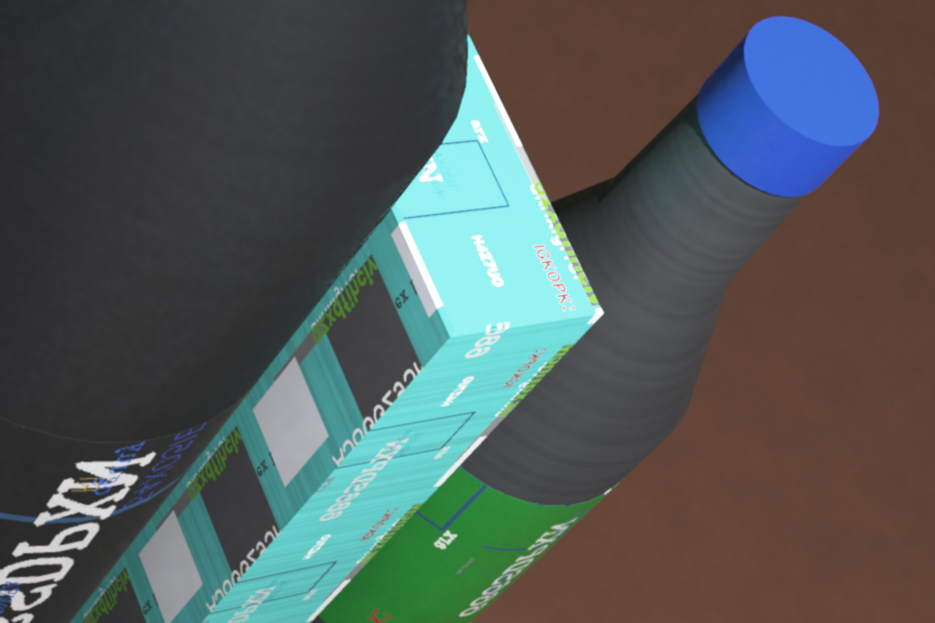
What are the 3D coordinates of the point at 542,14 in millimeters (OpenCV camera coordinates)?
(68, -268, 2187)

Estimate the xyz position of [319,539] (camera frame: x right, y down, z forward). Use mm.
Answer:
(-31, 48, 516)

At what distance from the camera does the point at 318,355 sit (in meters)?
0.481

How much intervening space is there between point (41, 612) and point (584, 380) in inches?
4.75

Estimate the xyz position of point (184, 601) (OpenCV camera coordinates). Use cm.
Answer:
(-6.3, 6.4, 53.8)

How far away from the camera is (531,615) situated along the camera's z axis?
1.820 meters

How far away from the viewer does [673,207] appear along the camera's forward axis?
0.472 metres

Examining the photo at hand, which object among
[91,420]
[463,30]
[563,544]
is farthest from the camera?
[563,544]

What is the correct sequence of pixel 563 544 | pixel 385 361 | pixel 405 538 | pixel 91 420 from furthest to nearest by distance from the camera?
pixel 563 544 → pixel 405 538 → pixel 385 361 → pixel 91 420

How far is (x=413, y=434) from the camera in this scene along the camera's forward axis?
18.97 inches

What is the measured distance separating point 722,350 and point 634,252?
159.2 cm

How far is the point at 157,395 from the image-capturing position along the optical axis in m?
0.423

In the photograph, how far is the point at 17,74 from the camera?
371 millimetres

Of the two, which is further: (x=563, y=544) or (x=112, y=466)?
(x=563, y=544)

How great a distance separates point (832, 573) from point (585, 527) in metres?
0.231

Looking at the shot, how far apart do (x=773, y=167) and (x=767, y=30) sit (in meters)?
0.026

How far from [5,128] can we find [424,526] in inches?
7.40

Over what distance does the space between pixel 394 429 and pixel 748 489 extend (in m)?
1.542

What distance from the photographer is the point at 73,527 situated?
461 mm

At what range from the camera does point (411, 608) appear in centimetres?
56.4

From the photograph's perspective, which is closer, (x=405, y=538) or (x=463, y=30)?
(x=463, y=30)

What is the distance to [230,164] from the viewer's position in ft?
1.217

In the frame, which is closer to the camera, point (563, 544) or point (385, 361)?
point (385, 361)
